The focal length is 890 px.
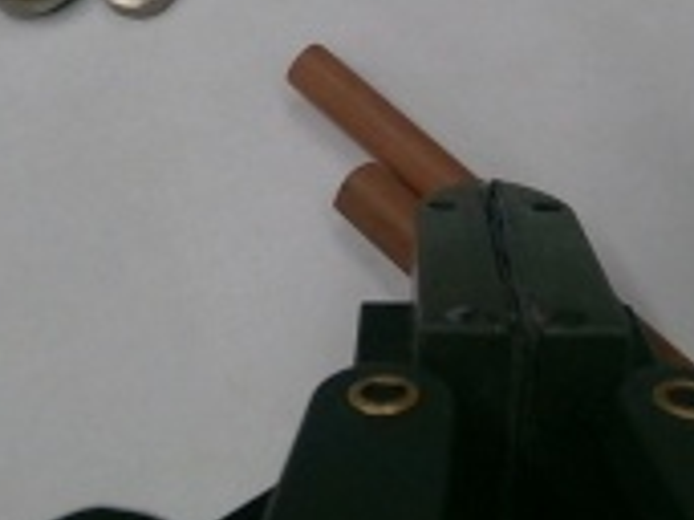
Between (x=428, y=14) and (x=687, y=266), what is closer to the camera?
(x=687, y=266)

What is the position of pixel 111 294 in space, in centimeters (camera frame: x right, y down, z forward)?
(-3.3, 0.5, 12.7)

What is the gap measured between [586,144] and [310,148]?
1.59 inches

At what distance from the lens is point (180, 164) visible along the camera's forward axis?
133mm

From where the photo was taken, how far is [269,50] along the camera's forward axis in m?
0.139

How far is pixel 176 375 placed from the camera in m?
0.120

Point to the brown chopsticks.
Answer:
(363, 132)

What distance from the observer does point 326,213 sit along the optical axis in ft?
0.416

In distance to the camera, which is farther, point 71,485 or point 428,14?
point 428,14

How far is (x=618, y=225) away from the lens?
0.120 meters

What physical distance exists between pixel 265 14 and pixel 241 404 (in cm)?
6.3

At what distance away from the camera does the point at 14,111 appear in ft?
0.463

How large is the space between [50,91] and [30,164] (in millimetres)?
13

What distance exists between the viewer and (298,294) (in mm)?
123

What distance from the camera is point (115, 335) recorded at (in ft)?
0.406

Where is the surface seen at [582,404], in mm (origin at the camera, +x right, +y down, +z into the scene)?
(17, 10, 65)
